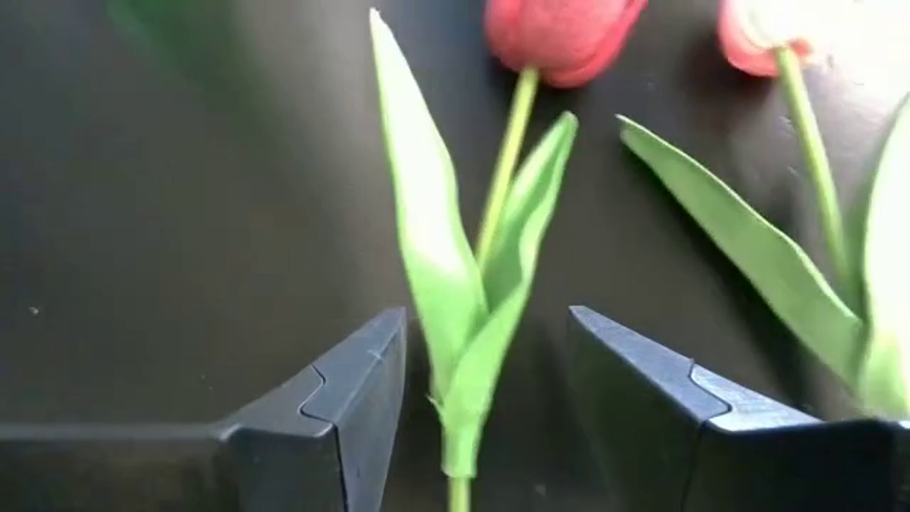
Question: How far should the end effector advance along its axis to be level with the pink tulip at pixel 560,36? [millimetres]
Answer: around 36 millimetres

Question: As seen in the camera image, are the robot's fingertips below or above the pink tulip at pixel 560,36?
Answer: below

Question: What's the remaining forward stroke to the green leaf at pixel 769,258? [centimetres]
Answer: around 1.2 centimetres

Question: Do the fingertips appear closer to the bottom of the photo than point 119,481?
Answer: no

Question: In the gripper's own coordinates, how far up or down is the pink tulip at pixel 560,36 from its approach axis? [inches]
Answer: up by 2.6 inches

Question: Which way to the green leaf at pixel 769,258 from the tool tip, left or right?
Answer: right

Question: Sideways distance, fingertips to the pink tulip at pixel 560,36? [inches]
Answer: right by 0.7 inches

